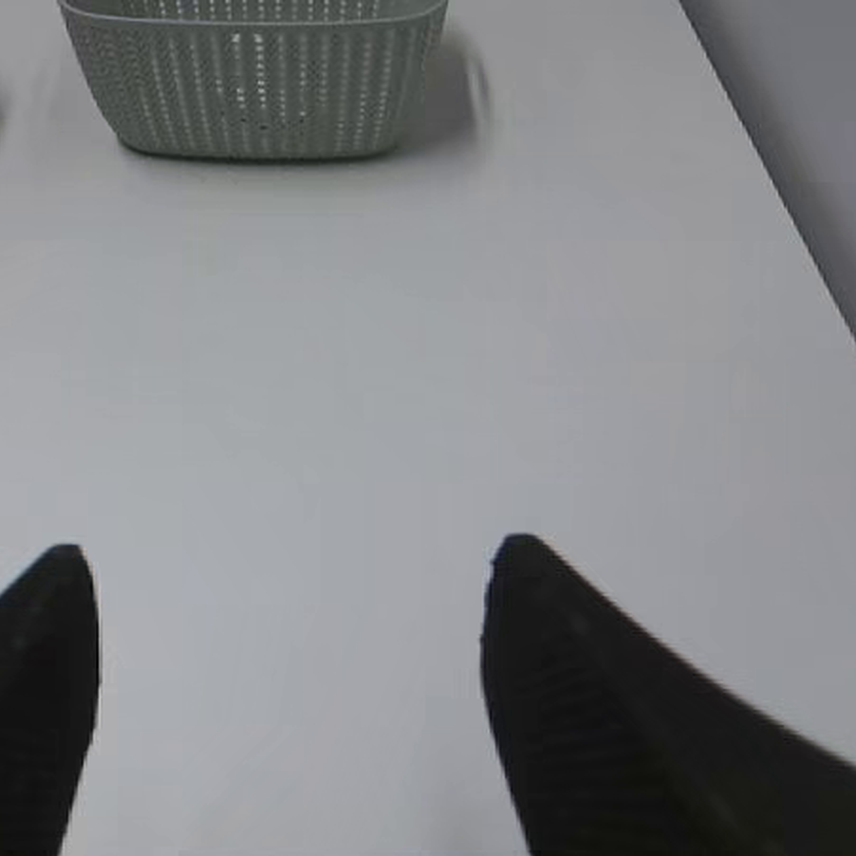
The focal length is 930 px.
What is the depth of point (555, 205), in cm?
48.4
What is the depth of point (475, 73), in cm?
55.5
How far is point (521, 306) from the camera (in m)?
0.441
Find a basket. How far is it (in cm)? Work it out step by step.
Location: (192, 76)
Edge pixels: (88, 79), (424, 79)
Apparent span = 424 - 88 = 336 px
Real span ≈ 17.0 cm
Distance = focal length × real span / apparent span = 930 × 17.0 / 336 = 47.1 cm
